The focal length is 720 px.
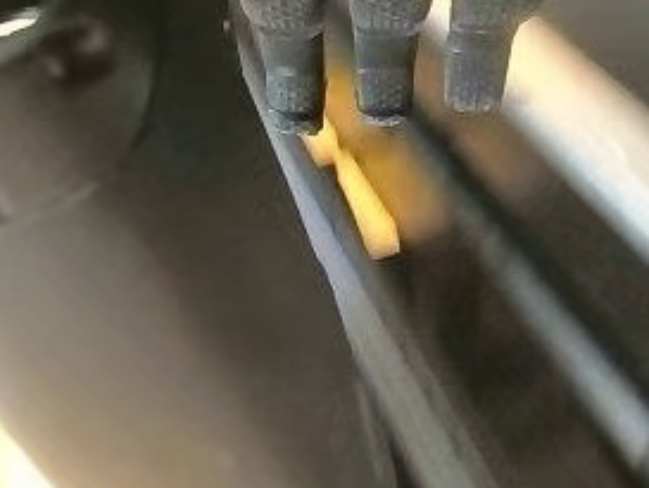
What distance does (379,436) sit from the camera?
0.306ft

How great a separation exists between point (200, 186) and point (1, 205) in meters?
0.01

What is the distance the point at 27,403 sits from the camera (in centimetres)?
6.4

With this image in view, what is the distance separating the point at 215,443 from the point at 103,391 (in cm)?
1.3

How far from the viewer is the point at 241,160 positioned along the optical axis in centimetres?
6.4

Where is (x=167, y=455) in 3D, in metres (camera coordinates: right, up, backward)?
(-0.015, -0.020, -0.069)

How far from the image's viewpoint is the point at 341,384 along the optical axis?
80 mm

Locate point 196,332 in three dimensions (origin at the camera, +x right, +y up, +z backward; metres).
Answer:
(-0.011, -0.008, -0.062)

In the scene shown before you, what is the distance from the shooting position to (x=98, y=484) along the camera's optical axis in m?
0.07

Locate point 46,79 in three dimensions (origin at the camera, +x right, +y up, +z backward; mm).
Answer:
(-18, 11, -48)

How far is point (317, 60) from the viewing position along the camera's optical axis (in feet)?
0.49

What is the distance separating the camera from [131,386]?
63mm

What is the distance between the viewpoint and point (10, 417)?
68mm

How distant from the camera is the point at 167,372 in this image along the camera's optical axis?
0.06m
